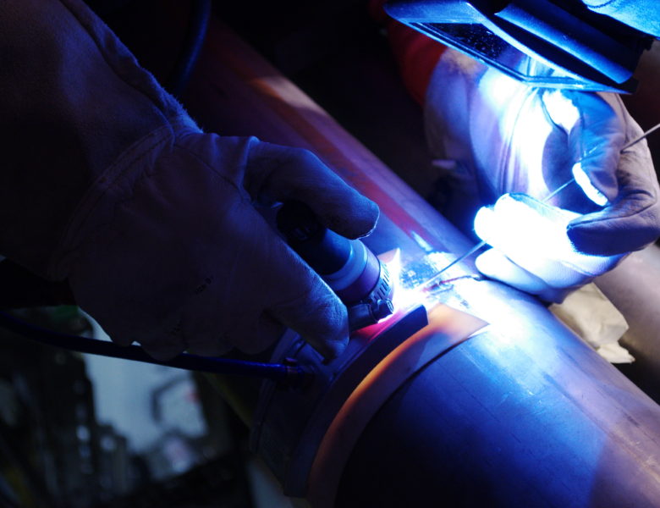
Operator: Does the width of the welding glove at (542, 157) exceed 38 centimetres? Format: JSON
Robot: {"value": false}
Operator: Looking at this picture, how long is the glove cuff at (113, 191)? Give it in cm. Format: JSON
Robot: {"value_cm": 12.8}
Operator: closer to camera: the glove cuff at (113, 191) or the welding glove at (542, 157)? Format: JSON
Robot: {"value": "glove cuff"}
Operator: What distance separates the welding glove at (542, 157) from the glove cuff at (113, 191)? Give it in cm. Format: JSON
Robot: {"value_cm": 33.7}
